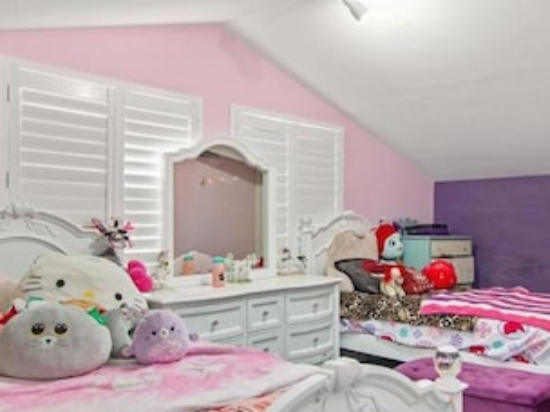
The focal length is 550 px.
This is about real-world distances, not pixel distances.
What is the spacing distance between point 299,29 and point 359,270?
1.73 metres

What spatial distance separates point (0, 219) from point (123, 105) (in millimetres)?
917

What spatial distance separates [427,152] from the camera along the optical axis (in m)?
4.72

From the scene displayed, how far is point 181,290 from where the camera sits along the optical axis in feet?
10.3

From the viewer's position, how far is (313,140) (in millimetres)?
4178

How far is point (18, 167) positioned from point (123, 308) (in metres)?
0.94

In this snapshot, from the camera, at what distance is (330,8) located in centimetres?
312

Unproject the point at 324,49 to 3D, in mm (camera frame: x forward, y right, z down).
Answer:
(3580, 332, -1020)

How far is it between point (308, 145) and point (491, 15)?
164 cm

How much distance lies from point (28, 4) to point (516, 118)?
3.16 meters

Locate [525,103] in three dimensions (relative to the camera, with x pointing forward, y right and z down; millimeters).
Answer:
(3642, 1703, -693)

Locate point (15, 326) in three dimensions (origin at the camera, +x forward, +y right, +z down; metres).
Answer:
(1.89, -0.87, 0.40)

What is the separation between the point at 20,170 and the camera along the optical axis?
2737 millimetres

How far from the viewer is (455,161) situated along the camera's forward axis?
476 cm

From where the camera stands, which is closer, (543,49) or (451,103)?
(543,49)

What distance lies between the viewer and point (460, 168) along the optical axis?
4.88 m

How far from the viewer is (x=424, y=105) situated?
3981 millimetres

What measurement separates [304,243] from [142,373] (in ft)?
7.42

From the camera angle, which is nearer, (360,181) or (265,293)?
(265,293)

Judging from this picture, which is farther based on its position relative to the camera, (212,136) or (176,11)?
(212,136)

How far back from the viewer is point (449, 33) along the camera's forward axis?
3.11 metres

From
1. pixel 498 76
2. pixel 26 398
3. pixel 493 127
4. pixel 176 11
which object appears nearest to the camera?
pixel 26 398

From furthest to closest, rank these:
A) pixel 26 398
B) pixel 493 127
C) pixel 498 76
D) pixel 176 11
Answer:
pixel 493 127
pixel 498 76
pixel 176 11
pixel 26 398
